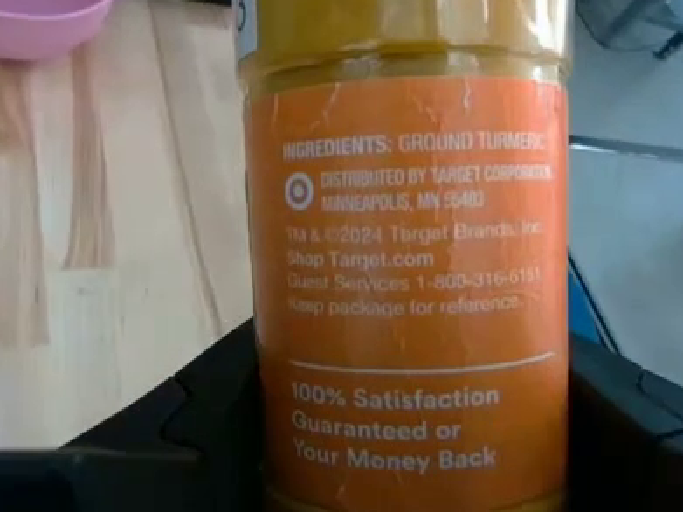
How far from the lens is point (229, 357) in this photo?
0.082 m

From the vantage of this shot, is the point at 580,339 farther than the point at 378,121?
Yes

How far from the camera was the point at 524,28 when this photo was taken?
6.2cm

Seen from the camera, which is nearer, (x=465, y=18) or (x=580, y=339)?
(x=465, y=18)

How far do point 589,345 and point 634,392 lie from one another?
1.6 cm

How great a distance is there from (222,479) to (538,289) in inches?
1.65

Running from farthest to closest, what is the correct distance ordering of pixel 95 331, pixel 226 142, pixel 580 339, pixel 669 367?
pixel 669 367
pixel 226 142
pixel 95 331
pixel 580 339

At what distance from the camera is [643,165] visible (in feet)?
8.438

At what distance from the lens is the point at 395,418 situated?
2.55 inches

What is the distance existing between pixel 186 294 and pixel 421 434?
341 mm

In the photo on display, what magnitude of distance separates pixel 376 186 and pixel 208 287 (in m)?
0.349

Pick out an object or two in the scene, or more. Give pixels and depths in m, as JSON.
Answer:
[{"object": "turmeric jar", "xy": [406, 224], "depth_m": 0.062}]

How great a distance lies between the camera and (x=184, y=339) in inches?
14.58

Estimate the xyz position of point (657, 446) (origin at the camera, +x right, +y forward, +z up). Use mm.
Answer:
(34, 62, -21)

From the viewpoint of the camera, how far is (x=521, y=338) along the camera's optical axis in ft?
0.215

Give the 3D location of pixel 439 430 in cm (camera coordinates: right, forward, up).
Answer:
(1.1, 6.4, -1.9)

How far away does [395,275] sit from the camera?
0.063m

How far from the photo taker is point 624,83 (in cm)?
283.6
